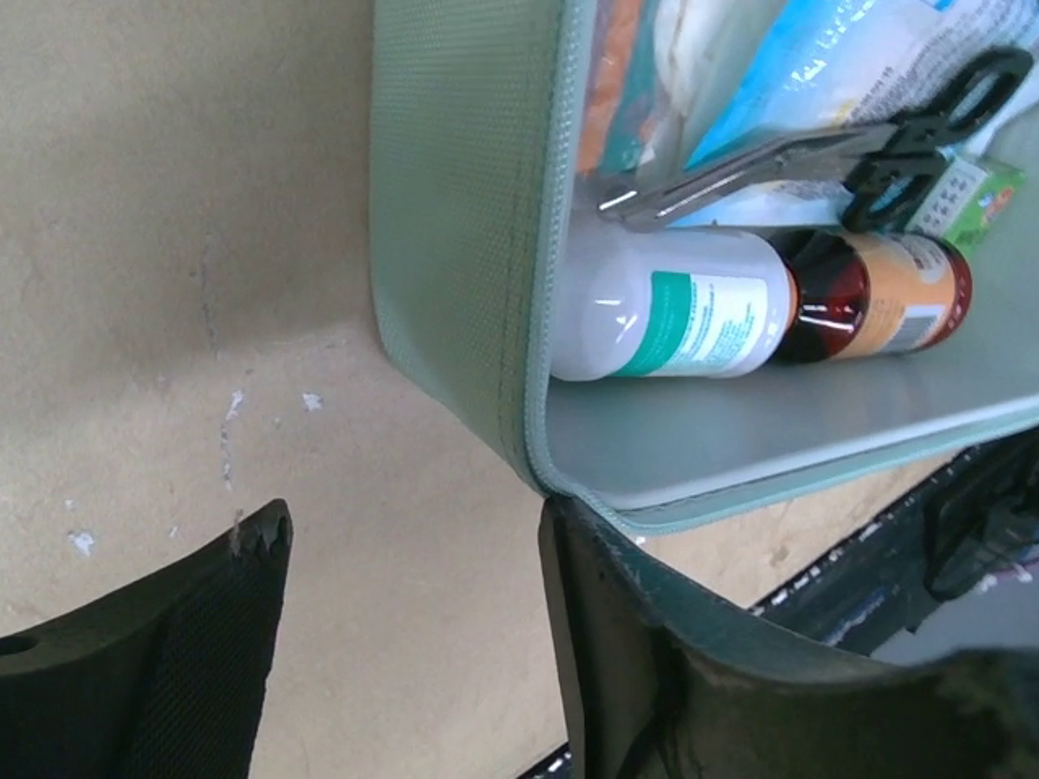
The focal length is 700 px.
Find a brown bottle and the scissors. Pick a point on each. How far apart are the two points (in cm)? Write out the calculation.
Brown bottle: at (882, 283), depth ~ 22.2 cm
Scissors: at (882, 158), depth ~ 20.5 cm
Difference in the image plane ~ 3.6 cm
Depth difference = 22.2 - 20.5 = 1.7 cm
Distance = sqrt(difference in the image plane**2 + depth difference**2) = sqrt(3.6**2 + 1.7**2) = 4.0 cm
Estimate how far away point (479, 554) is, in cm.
25.7
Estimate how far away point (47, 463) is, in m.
0.174
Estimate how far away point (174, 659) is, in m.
0.083
